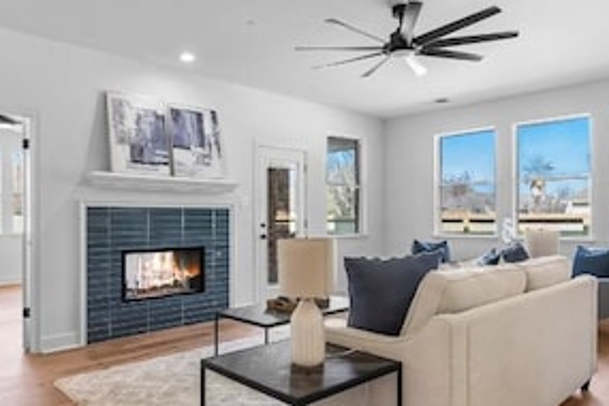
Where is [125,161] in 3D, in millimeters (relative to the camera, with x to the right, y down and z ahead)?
(-1712, -385, 4822)

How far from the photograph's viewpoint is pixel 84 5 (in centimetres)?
379

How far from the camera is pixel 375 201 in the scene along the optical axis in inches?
310

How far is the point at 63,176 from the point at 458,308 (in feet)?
12.1

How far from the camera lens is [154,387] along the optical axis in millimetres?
3374

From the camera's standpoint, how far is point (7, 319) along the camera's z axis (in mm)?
5510

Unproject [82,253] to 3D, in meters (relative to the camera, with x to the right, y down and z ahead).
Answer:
(-2.02, 0.46, 4.56)

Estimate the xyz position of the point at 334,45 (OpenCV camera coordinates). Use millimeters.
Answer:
(252, -1394, 4637)

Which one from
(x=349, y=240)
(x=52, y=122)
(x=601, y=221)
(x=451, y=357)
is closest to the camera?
(x=451, y=357)

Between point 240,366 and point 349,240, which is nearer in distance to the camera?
point 240,366

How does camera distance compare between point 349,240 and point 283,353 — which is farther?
point 349,240

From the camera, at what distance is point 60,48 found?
456cm

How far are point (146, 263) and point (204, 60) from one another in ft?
6.89

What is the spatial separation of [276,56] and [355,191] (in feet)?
10.4

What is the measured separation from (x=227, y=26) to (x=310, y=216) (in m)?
3.24

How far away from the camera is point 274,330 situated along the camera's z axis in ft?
15.0

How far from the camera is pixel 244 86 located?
6025 mm

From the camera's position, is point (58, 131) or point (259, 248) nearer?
point (58, 131)

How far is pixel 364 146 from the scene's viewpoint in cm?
770

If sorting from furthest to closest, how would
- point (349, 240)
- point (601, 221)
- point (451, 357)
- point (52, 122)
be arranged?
point (349, 240), point (601, 221), point (52, 122), point (451, 357)

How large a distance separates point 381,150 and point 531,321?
5557mm

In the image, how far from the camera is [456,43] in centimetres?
369

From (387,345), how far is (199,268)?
11.9 feet
